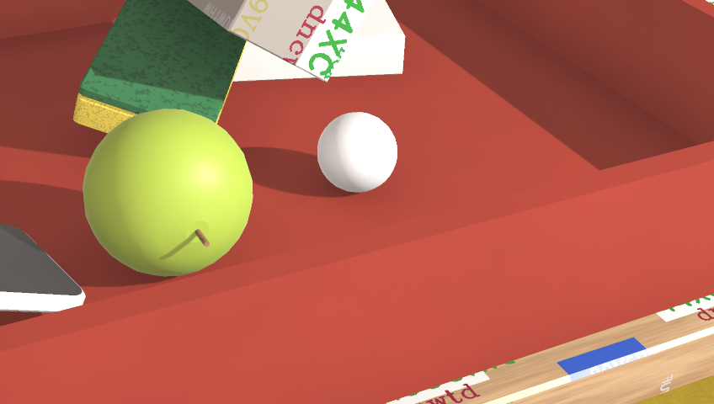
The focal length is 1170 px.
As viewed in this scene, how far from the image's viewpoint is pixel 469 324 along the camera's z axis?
1.501 ft

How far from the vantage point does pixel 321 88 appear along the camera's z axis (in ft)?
2.23

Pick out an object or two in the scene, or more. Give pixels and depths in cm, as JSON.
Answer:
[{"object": "ball", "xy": [357, 151], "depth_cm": 55.8}]

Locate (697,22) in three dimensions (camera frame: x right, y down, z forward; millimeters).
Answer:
(182, -96, 622)

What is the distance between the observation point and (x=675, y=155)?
0.48 metres

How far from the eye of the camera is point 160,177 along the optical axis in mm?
472

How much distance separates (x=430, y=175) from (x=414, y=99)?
8.5cm

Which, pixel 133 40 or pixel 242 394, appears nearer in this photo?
pixel 242 394

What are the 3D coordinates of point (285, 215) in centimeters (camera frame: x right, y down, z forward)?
(-3.4, 0.7, 56.2)

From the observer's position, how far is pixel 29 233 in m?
0.54

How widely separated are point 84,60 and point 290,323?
344mm

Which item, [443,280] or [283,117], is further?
[283,117]

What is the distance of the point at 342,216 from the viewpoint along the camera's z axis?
56.4cm

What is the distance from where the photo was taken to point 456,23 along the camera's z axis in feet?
2.52

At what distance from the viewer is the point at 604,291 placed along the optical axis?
0.49m

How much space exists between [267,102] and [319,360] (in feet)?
0.87

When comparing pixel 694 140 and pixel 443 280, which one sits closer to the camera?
pixel 443 280

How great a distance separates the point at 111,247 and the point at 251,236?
0.257 feet
